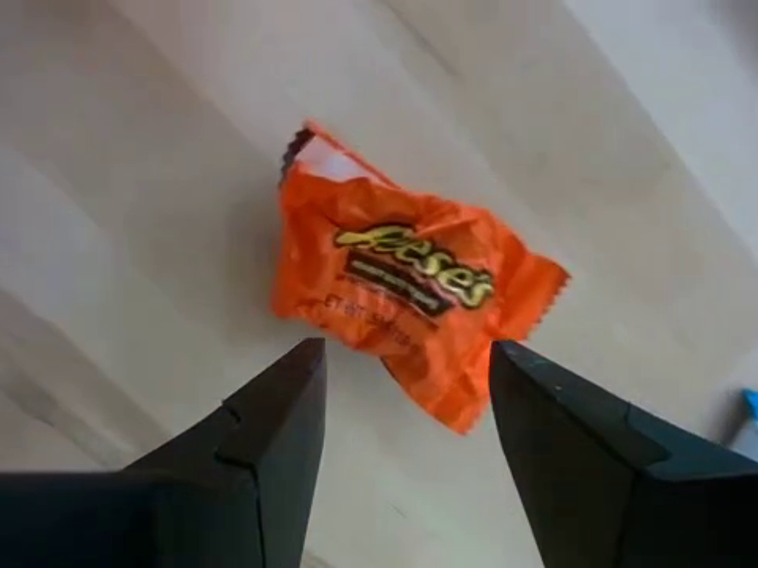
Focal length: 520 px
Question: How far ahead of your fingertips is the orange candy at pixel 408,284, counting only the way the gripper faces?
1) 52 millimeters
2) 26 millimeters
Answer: 2

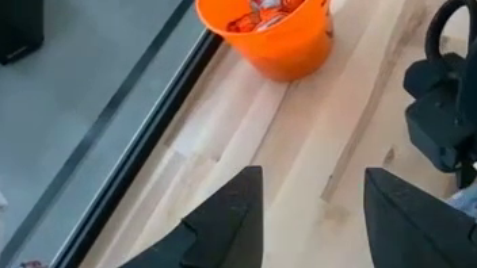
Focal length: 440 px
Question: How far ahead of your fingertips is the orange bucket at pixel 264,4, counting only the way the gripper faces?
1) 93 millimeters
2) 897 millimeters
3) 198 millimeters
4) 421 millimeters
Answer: 4

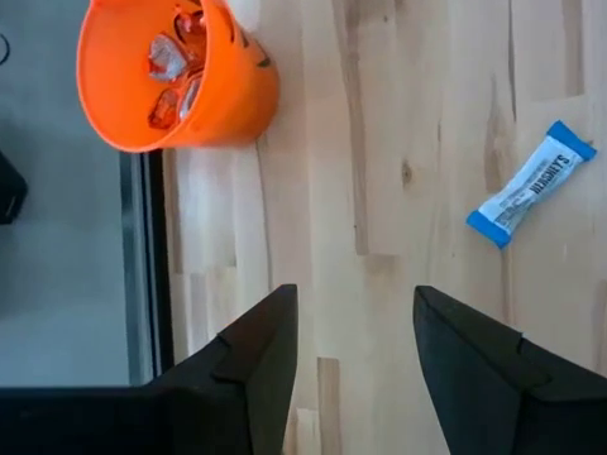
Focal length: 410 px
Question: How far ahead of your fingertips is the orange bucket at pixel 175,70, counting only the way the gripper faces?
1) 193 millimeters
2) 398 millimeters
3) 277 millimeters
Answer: 3

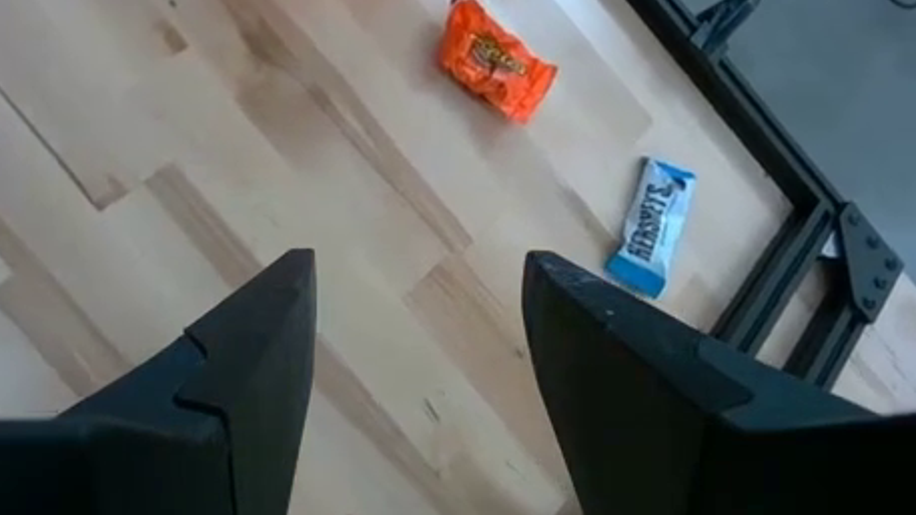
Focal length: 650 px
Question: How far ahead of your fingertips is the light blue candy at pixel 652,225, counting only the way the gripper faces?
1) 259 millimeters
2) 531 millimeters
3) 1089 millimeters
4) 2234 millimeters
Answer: 1

